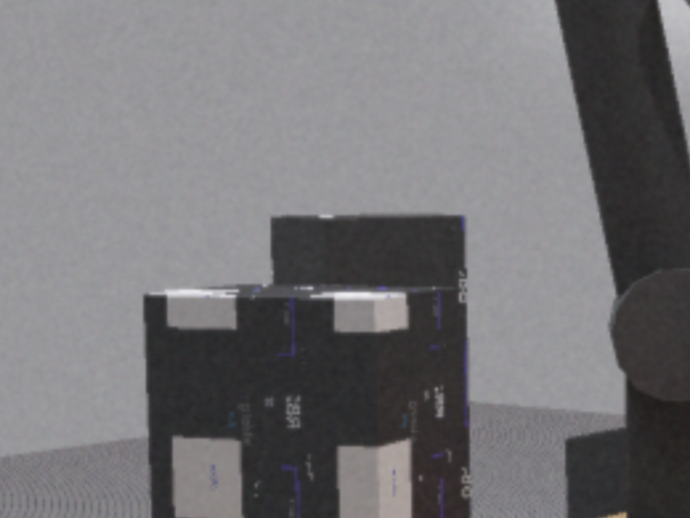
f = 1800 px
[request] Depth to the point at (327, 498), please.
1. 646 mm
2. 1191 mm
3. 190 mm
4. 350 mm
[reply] 1
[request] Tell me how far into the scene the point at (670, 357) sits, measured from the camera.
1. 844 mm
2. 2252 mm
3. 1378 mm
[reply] 1
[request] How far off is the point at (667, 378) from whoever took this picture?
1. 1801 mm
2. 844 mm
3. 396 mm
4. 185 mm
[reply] 2
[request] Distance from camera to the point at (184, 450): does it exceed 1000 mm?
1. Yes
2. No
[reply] 2
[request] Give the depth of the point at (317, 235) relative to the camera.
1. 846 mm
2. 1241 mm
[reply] 1
